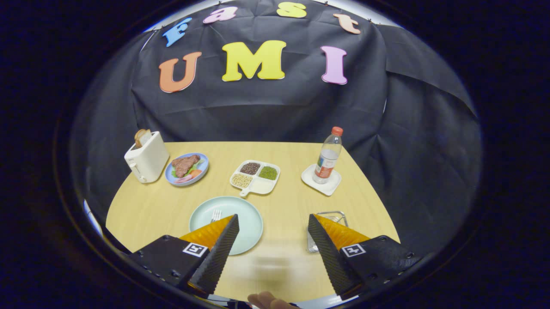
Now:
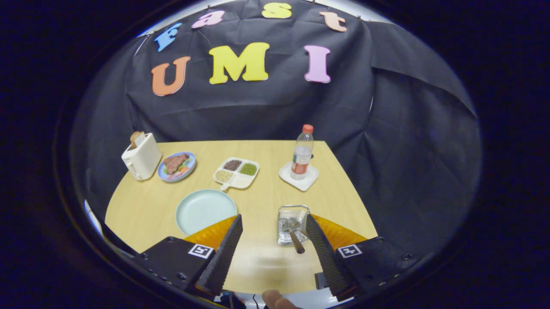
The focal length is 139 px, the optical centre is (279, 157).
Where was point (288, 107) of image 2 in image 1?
[304, 109]
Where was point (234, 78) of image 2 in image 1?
[249, 76]
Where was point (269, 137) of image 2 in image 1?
[284, 139]
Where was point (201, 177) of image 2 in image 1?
[215, 181]
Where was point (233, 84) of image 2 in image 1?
[248, 82]
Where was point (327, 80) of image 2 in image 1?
[344, 81]
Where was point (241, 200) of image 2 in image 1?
[263, 206]
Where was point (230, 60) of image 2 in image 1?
[245, 57]
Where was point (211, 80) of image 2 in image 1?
[224, 78]
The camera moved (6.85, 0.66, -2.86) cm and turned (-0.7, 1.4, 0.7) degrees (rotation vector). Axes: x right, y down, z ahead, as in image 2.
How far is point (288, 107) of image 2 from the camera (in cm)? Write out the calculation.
Same point in image 1: (304, 109)
Lens distortion: too large to triangulate
Estimated depth ≈ 75.5 cm
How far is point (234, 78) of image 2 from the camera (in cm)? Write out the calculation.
Same point in image 1: (249, 76)
Lens distortion: too large to triangulate
Estimated depth ≈ 61.4 cm
